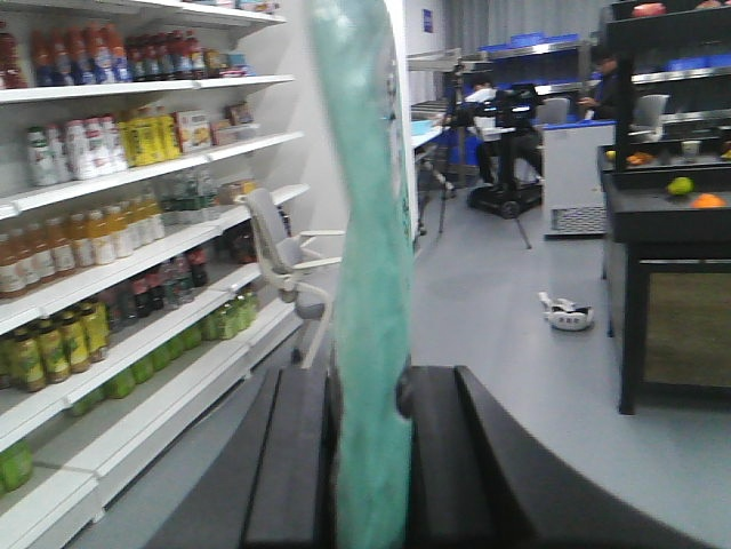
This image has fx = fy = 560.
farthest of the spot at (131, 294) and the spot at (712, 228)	The spot at (131, 294)
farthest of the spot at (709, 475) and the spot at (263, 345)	The spot at (263, 345)
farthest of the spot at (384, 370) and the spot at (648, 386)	The spot at (648, 386)
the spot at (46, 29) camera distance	1.9 m
